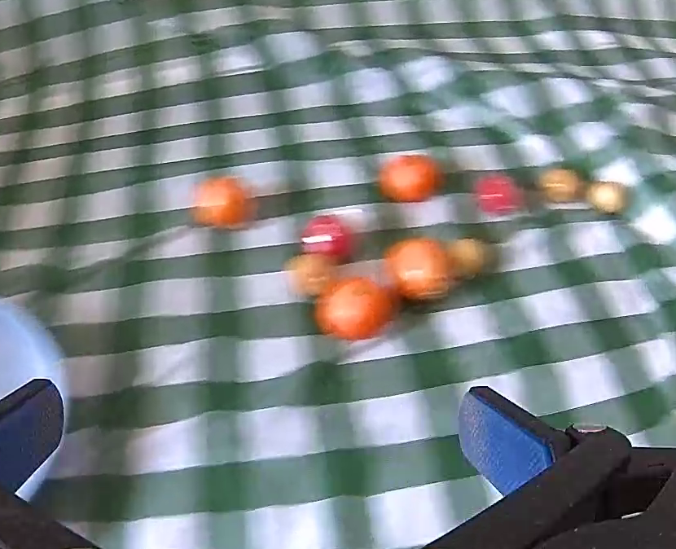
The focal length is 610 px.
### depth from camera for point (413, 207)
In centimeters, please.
~48.4 cm

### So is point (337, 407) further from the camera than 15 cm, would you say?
yep

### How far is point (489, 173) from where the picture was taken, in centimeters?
~51.8 cm

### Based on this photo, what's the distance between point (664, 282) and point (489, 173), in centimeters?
~18.2 cm

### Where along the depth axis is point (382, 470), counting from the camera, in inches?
~12.1 in

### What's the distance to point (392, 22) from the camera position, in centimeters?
~62.2 cm

